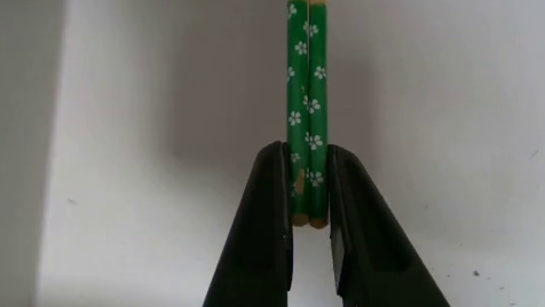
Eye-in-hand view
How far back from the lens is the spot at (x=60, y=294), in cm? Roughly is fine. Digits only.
18

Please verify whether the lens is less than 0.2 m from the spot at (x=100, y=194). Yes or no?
yes

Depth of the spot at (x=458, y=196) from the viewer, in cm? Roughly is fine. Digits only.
16

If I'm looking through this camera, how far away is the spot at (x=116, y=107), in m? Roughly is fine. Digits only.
0.16

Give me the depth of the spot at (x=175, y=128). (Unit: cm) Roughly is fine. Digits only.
17

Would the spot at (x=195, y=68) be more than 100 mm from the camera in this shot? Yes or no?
yes

